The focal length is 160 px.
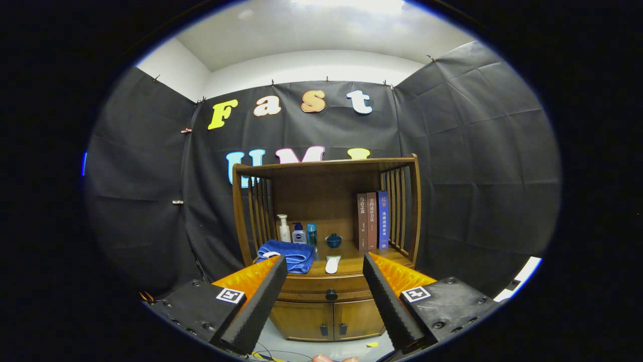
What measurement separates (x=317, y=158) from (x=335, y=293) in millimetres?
947

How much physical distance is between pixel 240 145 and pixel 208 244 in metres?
0.969

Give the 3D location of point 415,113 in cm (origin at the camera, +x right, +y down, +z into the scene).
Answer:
(71.4, -67.5, 103.8)

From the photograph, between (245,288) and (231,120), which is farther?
(231,120)

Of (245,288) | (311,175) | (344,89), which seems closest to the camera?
(245,288)

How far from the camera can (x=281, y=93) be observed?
1.198m

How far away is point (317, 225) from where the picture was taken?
0.776 metres

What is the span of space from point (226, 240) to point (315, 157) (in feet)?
3.325

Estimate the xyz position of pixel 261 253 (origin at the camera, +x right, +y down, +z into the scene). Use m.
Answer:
(-0.207, 0.245, 0.466)

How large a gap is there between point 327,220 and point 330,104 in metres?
1.060

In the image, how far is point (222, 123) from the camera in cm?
111.6

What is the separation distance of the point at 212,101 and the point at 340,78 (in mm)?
1324

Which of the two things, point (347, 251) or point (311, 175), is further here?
point (311, 175)

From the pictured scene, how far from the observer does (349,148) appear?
1146 millimetres

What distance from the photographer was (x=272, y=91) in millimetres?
1205

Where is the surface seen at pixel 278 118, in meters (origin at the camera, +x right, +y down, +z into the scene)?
(-0.375, -0.631, 1.166)

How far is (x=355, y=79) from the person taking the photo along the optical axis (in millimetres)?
1288

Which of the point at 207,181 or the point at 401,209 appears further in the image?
the point at 207,181

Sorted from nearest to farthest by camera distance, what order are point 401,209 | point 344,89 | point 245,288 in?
point 245,288, point 401,209, point 344,89

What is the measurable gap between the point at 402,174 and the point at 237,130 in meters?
1.239

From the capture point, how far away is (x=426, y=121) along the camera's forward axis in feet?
3.084

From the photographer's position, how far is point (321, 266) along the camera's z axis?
497mm

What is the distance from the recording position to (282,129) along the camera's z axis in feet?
3.791
